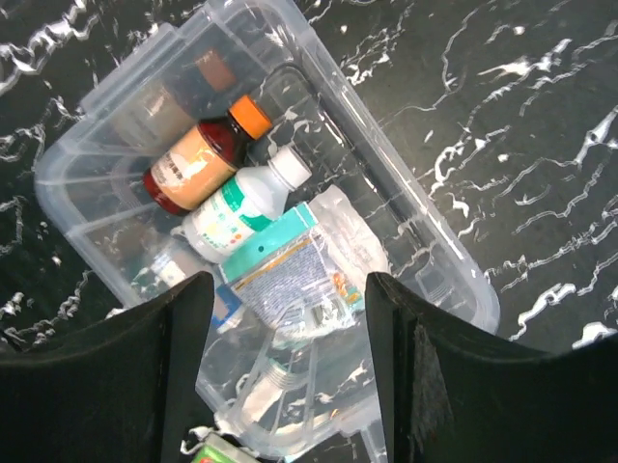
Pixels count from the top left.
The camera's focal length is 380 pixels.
if the white bottle at <252, 198> stays where it is, does the gripper have to go left to line up with it? True or false? Answer: True
In this view, are the fingertips located to the right of the brown bottle at <209, 154>? True or false? Answer: True
